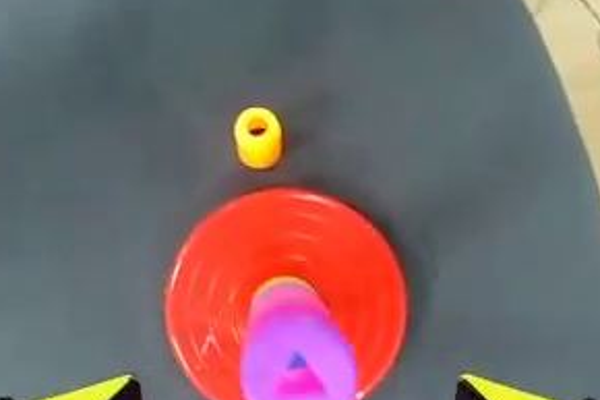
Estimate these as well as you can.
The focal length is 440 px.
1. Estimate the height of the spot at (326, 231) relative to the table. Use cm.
2.0 cm
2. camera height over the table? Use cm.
31.7 cm
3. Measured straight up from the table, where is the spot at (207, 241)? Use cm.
2.0 cm
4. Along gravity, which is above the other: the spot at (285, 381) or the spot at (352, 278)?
the spot at (285, 381)
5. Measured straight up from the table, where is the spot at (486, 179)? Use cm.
0.0 cm
